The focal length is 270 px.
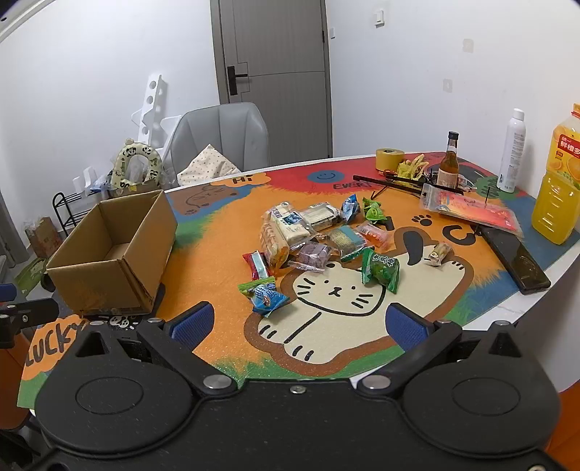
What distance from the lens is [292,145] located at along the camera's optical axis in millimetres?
2178

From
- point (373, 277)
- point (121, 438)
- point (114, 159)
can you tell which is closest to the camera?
point (121, 438)

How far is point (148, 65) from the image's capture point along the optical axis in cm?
150.3

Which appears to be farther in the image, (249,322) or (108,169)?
(108,169)

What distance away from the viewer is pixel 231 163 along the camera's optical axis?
4.127 ft

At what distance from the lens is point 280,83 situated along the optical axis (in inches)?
73.73

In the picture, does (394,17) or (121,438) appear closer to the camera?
(121,438)

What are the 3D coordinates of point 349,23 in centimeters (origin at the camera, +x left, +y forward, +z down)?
(-34.1, 134.3, -142.0)

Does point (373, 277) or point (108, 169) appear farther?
point (108, 169)

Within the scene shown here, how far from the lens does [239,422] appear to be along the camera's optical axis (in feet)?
0.144

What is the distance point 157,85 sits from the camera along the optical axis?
5.144 feet

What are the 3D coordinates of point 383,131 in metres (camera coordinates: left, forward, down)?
(-0.483, 1.383, -0.606)

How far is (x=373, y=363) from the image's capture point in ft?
0.855

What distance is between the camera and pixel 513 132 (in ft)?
1.630

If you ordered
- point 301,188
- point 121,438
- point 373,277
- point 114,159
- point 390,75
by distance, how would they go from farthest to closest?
point 114,159 → point 390,75 → point 301,188 → point 373,277 → point 121,438

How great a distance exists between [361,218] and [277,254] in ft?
0.666

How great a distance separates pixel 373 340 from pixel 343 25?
6.452 feet

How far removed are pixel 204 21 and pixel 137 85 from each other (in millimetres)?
701

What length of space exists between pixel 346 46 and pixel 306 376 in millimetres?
1943

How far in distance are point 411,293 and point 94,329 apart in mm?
350

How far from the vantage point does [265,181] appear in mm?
690

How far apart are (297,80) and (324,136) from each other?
53.4 cm

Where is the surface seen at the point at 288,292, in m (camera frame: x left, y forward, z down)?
(0.012, 0.360, 0.070)
